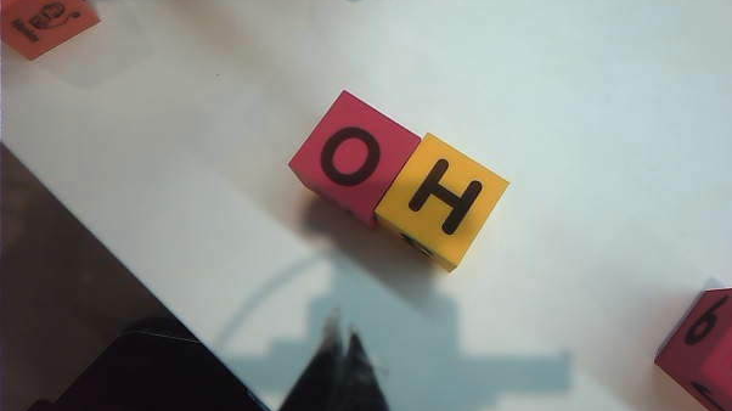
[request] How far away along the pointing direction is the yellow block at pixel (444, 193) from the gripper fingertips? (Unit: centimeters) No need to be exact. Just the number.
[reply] 16
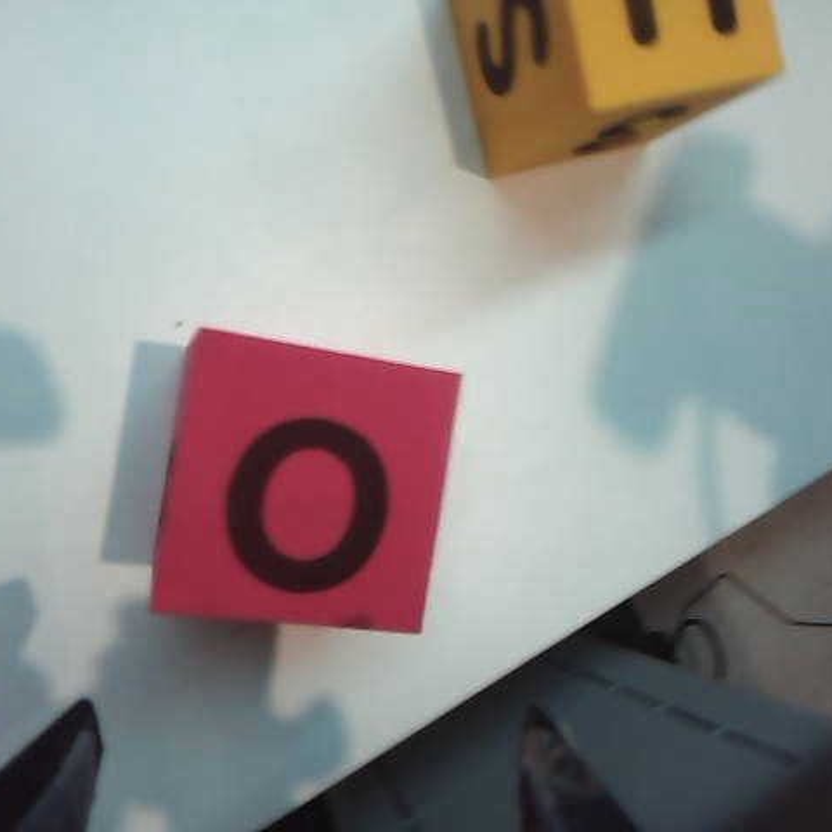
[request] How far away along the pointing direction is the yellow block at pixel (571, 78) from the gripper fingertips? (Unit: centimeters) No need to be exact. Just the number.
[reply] 11
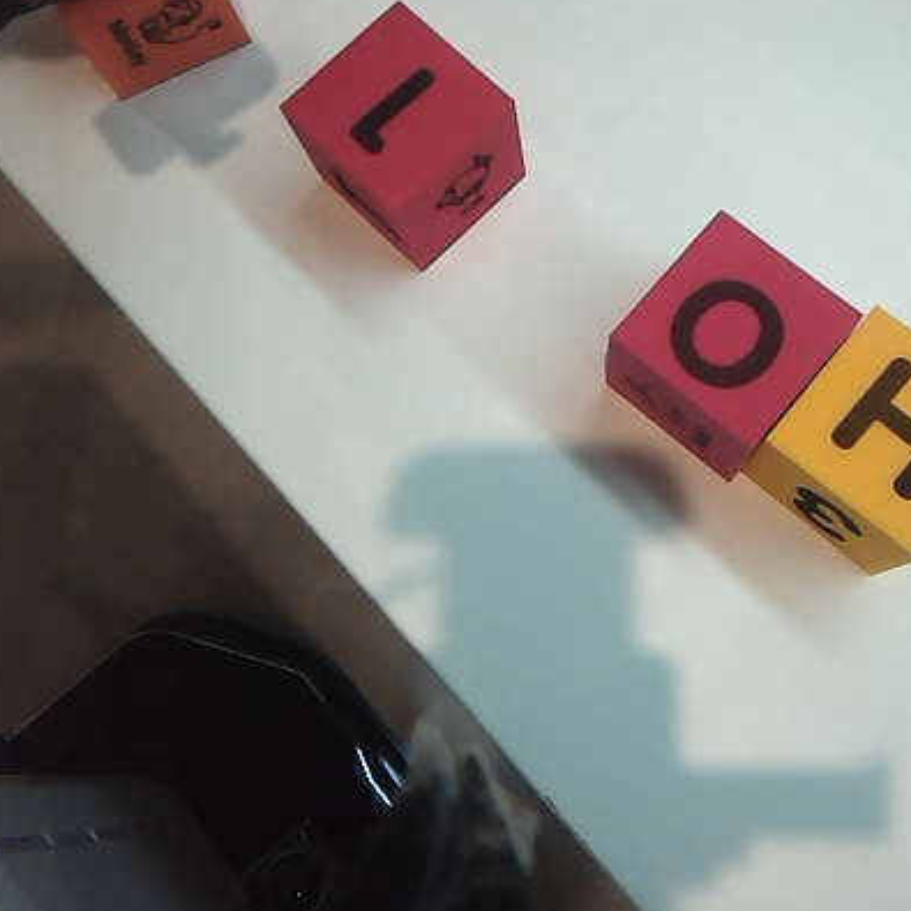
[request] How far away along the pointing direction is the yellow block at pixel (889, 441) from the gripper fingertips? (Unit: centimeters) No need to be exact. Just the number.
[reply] 17
